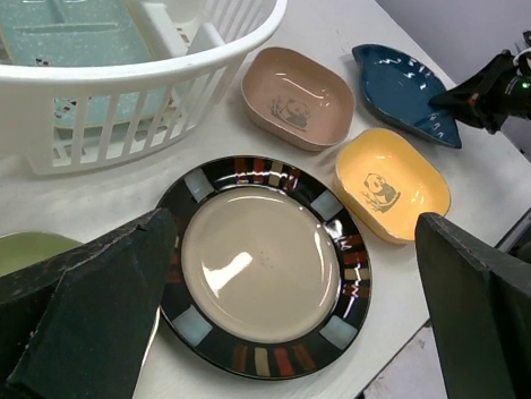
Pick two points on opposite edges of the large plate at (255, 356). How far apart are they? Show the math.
Actual size ≈ 21.7 cm
Edges: (262, 158), (267, 379)
Apparent size = √((267 − 262)² + (379 − 158)²) = 221 px
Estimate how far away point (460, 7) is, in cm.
80.6
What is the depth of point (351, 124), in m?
0.615
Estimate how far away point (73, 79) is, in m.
0.275
